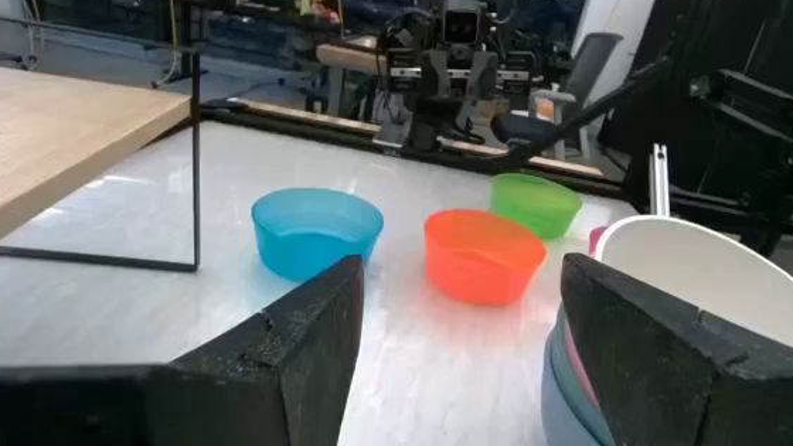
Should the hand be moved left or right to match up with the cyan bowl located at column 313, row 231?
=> Going by the photo, left.
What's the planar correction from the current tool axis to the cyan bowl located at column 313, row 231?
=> Shift 11.7 cm to the left and 13.1 cm down.
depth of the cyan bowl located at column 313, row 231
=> Around 44.8 cm.
